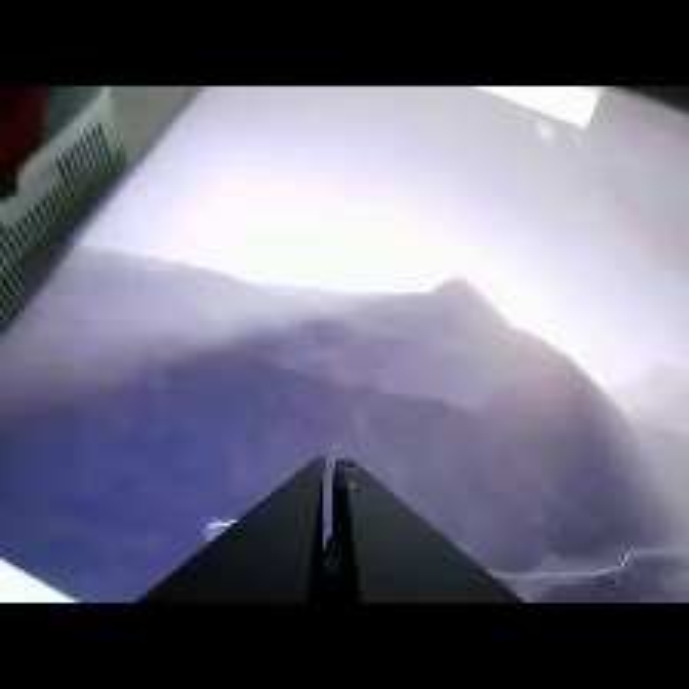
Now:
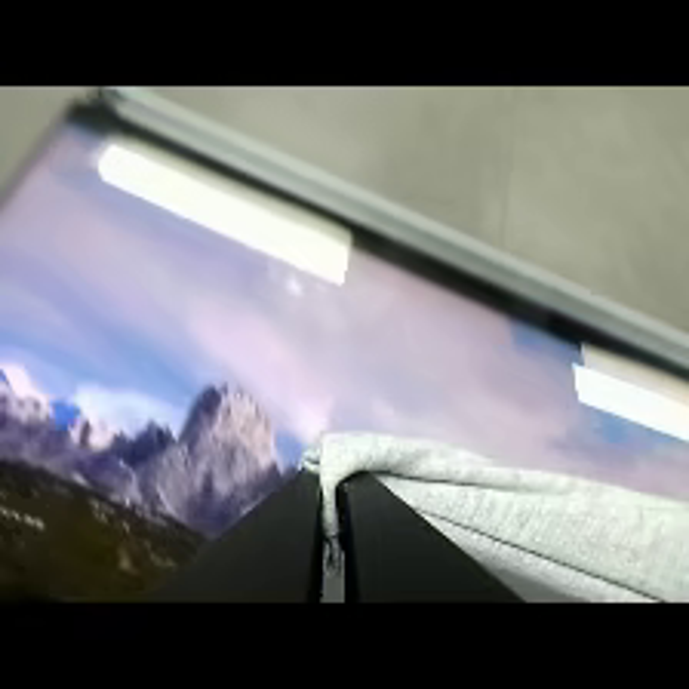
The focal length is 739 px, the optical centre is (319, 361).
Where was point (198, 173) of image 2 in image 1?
out of view
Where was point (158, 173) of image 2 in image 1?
out of view
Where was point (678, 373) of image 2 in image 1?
out of view
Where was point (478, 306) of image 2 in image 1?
out of view
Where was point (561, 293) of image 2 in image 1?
out of view
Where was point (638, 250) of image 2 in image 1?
out of view
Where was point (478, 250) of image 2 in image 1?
out of view
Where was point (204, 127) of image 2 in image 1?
out of view
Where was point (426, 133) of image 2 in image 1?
out of view
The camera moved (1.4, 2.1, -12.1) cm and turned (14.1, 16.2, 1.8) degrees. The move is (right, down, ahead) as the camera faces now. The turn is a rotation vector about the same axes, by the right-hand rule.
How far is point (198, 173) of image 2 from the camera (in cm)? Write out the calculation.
Match in image 1: out of view, so can't triangulate
Depth: about 89.3 cm
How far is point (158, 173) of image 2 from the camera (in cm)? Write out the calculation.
Match in image 1: out of view, so can't triangulate
Depth: about 87.4 cm
